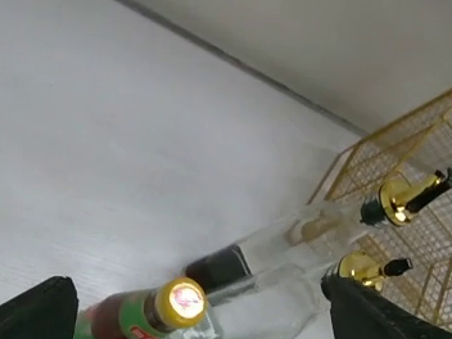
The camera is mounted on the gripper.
Question: The yellow cap @ (180, 299) is to the right of the end effector, true? Yes or no?
Answer: No

Question: Can you confirm the sauce bottle @ (129, 322) lies to the right of the end effector? Yes or no?
Answer: No

Question: remaining gripper advance to the sauce bottle @ (129, 322), in mm?
Answer: About 92 millimeters.

Question: Give the depth of the yellow cap @ (180, 299) relative to the camera. I need it in mm.
Answer: Roughly 322 millimeters from the viewpoint.

